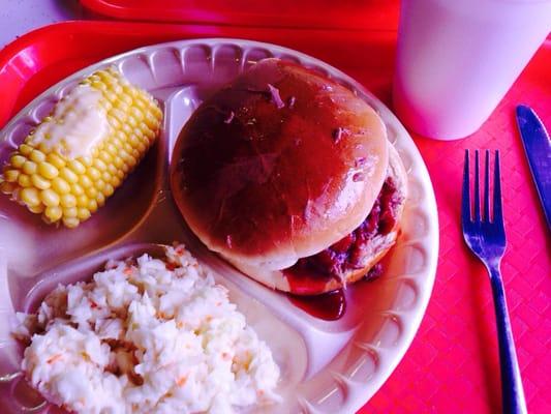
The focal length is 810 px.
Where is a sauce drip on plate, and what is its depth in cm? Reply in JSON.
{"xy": [323, 304], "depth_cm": 41.4}
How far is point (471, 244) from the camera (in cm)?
43.0
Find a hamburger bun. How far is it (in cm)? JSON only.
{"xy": [281, 171], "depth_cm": 38.1}
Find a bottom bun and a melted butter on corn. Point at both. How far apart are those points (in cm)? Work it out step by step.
Bottom bun: pixel (350, 274), depth ≈ 40.4 cm
Melted butter on corn: pixel (73, 124), depth ≈ 40.0 cm
Offset in the image plane ≈ 15.7 cm
Depth offset = 40.4 − 40.0 = 0.4 cm
Straight-line distance = √(offset in the image plane² + depth offset²) = √(15.7² + 0.4²) = 15.7 cm
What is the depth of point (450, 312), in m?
0.42
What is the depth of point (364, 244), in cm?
40.4
